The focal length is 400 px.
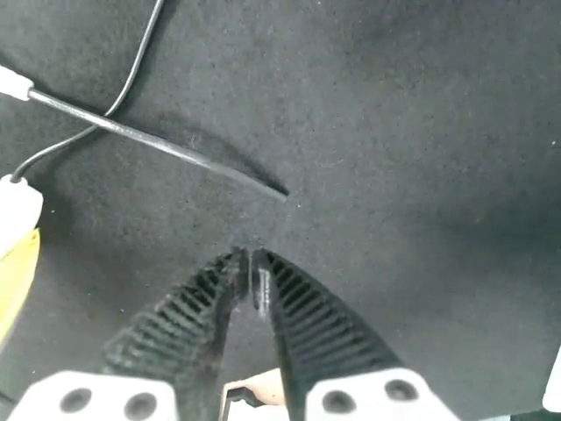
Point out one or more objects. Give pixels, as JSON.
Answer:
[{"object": "loose black wire", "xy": [157, 145]}]

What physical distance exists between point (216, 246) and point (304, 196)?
5.6 centimetres

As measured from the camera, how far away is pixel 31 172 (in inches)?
7.93

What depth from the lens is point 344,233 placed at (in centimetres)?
20.9

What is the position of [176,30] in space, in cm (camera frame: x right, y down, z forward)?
(-4.2, -7.3, 16.8)

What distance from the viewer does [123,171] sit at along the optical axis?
0.652 ft

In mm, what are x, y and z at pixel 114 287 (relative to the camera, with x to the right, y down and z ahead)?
(-94, 48, 234)

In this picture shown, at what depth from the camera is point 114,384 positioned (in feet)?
0.25

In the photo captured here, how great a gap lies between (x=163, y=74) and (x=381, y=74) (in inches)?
3.75

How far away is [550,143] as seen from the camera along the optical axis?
182 millimetres

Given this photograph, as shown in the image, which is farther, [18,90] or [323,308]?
[18,90]

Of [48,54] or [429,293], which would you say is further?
[429,293]

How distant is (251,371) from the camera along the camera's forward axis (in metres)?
0.26

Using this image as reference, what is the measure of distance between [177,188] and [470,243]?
0.15m

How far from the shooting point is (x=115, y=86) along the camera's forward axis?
18.0 cm

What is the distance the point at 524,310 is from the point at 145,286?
0.715 ft

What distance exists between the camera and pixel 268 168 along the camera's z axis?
0.638ft

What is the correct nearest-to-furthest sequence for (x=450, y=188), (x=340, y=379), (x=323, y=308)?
(x=340, y=379) → (x=323, y=308) → (x=450, y=188)
